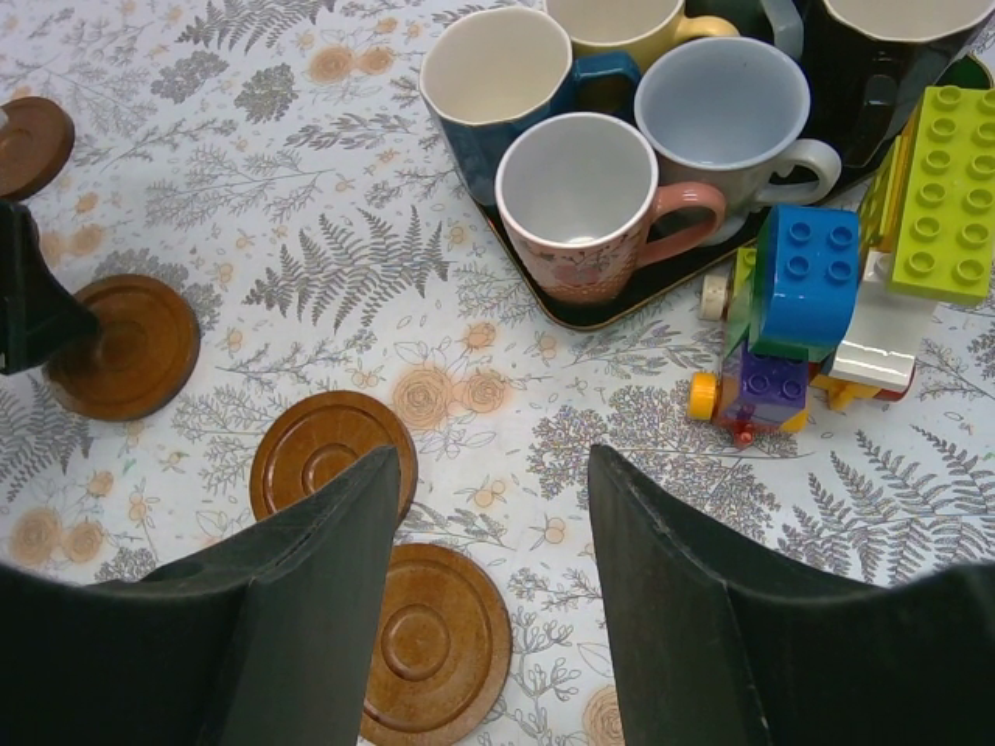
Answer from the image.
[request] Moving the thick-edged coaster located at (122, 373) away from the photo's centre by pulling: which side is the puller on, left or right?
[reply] left
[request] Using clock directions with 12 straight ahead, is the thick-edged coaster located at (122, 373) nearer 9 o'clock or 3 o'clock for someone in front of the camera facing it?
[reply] 3 o'clock
